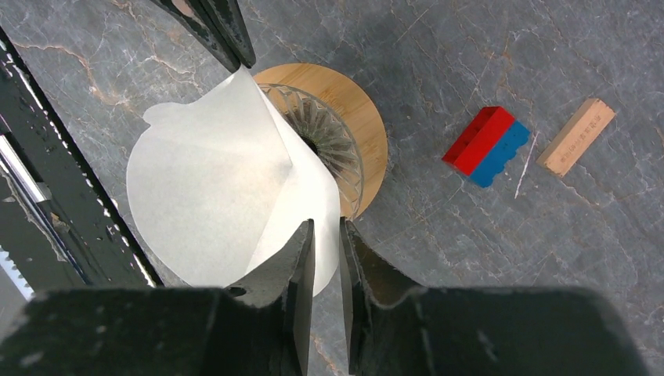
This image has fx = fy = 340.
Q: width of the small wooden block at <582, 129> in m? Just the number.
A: 0.028
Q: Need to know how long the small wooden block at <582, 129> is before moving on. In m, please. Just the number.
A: 0.076
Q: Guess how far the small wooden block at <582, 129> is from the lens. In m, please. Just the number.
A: 0.314
